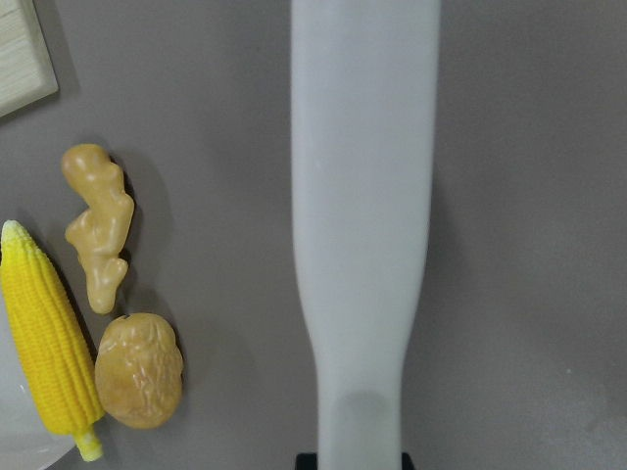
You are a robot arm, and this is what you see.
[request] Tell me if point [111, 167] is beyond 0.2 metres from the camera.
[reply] yes
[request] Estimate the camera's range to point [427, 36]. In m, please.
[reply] about 0.106 metres
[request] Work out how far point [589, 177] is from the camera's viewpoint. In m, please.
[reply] about 0.276 metres
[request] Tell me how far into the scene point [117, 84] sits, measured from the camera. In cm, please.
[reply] about 36.0 centimetres
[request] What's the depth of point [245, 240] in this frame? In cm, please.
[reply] about 34.7 centimetres
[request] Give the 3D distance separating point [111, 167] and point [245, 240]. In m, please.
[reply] about 0.121 metres
